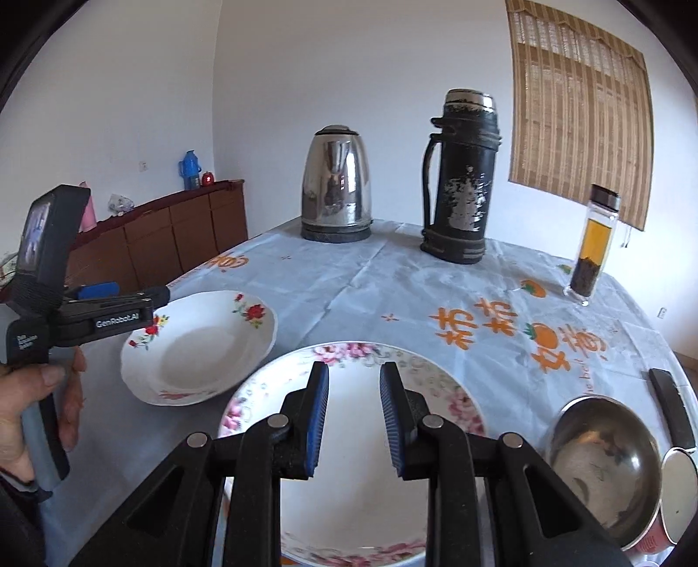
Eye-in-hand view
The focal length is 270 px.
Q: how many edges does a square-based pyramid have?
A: Eight edges
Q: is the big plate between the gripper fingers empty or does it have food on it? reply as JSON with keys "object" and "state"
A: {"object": "big plate", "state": "empty"}
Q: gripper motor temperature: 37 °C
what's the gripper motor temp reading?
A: 37 °C
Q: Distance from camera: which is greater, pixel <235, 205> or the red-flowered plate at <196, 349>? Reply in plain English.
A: That would be pixel <235, 205>.
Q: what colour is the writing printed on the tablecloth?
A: The writing on the tablecloth is orange.
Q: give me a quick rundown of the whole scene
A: A covered table holds two floral plates, a metal bowl, a cup, a steel kettle, a big worn thermos and a clear bottle of yellowish liquid. A hand on the left holds another gripper device, and two dark gripper fingers reach in from the bottom. Behind the table there's a brown cabinet along the wall and a striped blind on the right.
